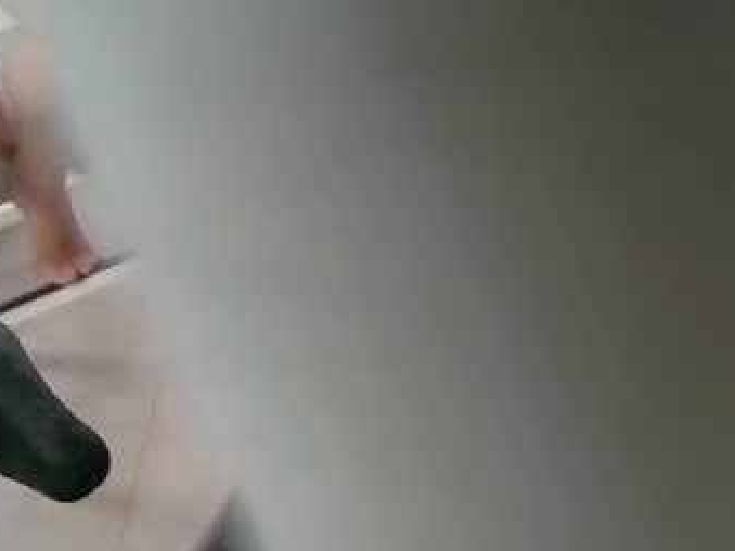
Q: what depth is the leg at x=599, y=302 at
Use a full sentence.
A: Along the camera's viewing axis, the leg at x=599, y=302 is 5 centimeters out.
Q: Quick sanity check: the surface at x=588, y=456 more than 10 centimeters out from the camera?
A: No.
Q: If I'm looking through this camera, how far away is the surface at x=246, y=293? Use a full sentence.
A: The surface at x=246, y=293 lies at roughly 6 centimeters from the camera.
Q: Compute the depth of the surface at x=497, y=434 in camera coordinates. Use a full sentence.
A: Looking through the camera, the surface at x=497, y=434 is about 5 centimeters away.
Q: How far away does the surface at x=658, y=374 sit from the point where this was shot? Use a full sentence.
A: In this image, the depth of the surface at x=658, y=374 is roughly 5 centimeters.
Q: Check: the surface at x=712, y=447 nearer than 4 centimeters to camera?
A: No.
